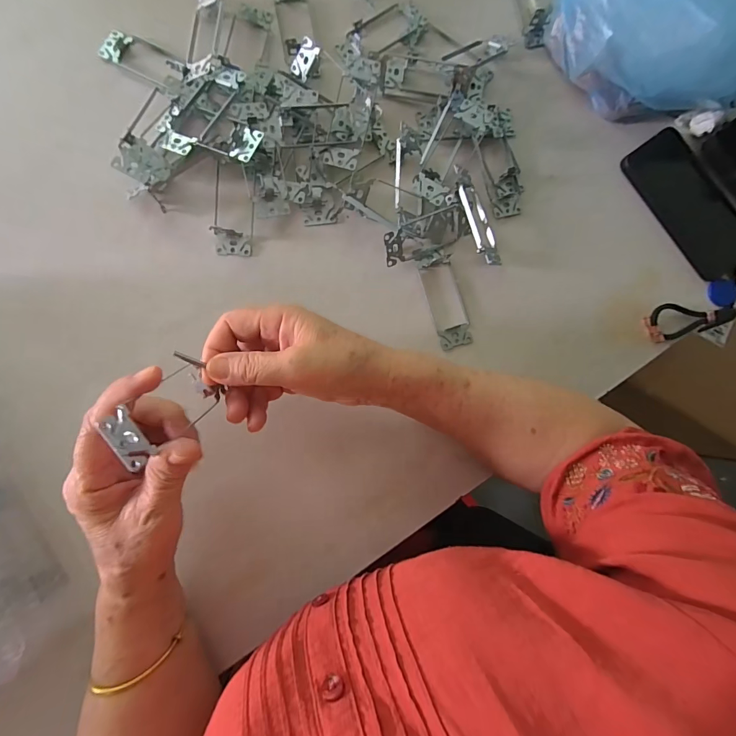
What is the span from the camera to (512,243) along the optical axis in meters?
0.393

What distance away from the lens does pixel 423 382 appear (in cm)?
29.0

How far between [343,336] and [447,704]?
0.710 ft

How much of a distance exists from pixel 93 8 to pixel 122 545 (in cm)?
49.4

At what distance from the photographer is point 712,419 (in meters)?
0.835

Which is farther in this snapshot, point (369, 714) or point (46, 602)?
point (46, 602)

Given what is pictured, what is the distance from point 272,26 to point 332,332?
1.143ft

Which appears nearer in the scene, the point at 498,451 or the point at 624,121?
the point at 498,451

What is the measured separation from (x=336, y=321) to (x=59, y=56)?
1.200ft

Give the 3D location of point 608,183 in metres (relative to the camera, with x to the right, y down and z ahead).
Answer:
(0.260, -0.199, 0.403)

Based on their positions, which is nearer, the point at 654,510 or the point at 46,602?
the point at 654,510

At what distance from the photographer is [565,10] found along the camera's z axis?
0.379 metres

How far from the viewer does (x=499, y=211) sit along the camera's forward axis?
1.289ft

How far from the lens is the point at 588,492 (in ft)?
0.933

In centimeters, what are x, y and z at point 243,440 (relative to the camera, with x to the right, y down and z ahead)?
(-11.5, 6.7, 35.3)

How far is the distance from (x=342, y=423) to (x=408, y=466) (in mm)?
78

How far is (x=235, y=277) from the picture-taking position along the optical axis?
1.204 ft

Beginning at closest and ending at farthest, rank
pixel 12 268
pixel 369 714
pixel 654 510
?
pixel 369 714, pixel 654 510, pixel 12 268

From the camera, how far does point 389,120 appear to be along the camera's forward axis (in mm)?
391

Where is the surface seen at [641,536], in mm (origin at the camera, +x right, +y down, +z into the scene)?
(160, 98, 224)

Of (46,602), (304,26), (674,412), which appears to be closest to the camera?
(46,602)

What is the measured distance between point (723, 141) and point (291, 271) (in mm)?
493

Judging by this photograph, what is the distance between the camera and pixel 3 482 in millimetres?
314
